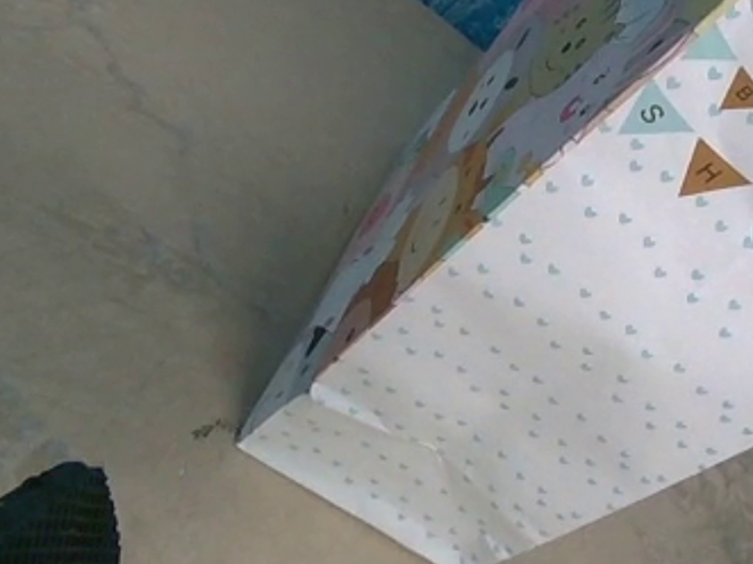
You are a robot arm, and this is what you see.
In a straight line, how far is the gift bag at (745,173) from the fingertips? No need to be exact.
6 inches
